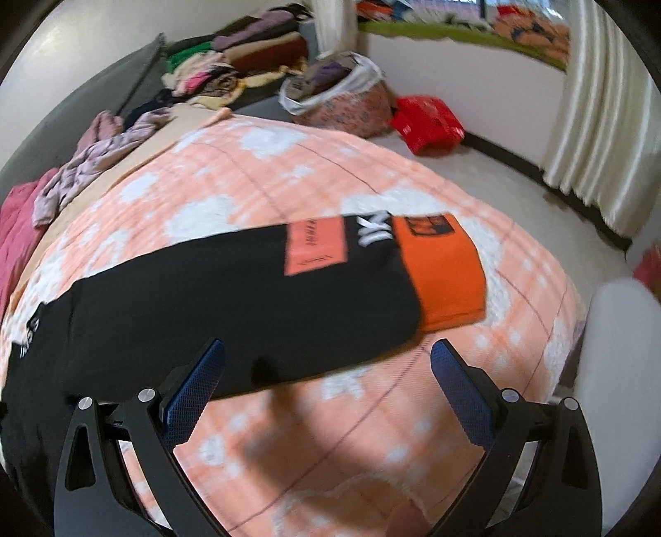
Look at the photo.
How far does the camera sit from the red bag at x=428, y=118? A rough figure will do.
0.96 m

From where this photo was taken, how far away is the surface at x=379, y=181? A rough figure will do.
0.22 m

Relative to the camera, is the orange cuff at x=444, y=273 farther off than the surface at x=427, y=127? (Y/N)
N

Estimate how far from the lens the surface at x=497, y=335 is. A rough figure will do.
0.12 m

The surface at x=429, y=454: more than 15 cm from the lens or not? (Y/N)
N

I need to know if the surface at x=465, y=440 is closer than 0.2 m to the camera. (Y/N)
Y

